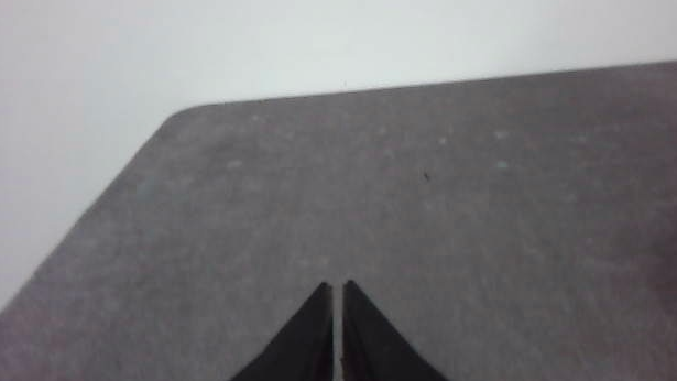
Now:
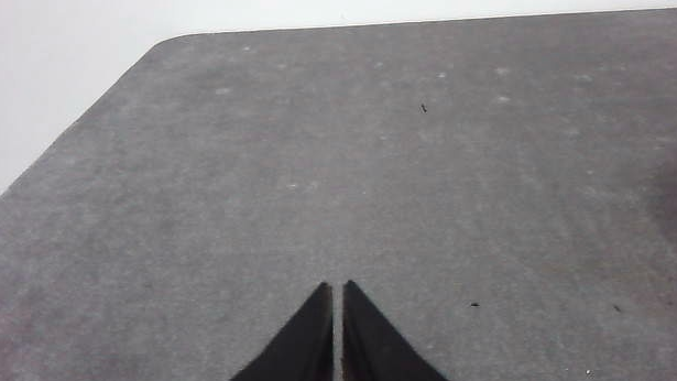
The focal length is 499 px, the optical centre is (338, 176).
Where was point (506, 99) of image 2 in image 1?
[505, 165]
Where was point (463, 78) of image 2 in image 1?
[464, 144]
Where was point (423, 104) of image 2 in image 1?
[425, 172]
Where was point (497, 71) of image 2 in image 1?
[495, 134]
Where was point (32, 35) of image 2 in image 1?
[52, 112]
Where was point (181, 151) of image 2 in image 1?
[196, 229]
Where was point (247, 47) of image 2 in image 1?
[256, 117]
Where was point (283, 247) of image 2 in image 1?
hidden
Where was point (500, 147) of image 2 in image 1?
[501, 215]
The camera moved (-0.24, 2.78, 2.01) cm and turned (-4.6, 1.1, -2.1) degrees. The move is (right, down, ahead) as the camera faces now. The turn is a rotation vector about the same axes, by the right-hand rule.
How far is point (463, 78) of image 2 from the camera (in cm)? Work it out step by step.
In image 1: (464, 144)
Lens distortion: small
With the camera's turn undone = (464, 144) rotated by (4.6, -1.1, 2.1) degrees = (457, 108)
Disparity in y = 108 - 78 = 30 px
Pixels from centre = 108 - 176 = -68 px
Depth = (focal length · move down - pixels from centre · move ahead) / disparity = (499 · 2.78 - (-68) · 2.01) / 30 = (1387.22 - (-136.68)) / 30 = 1523.9 / 30 = 50.8 cm
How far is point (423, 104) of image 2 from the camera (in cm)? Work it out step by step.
In image 1: (425, 172)
Lens distortion: small
With the camera's turn undone = (425, 172) rotated by (4.6, -1.1, 2.1) degrees = (416, 135)
Disparity in y = 135 - 104 = 31 px
Pixels from centre = 135 - 176 = -41 px
Depth = (focal length · move down - pixels from centre · move ahead) / disparity = (499 · 2.78 - (-41) · 2.01) / 31 = (1387.22 - (-82.41)) / 31 = 1469.63 / 31 = 47.4 cm
